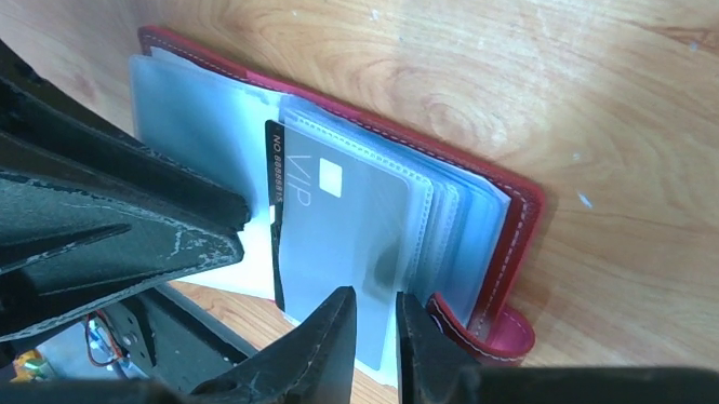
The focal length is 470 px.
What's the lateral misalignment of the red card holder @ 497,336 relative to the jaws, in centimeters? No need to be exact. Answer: I'd say 4 cm to the right.
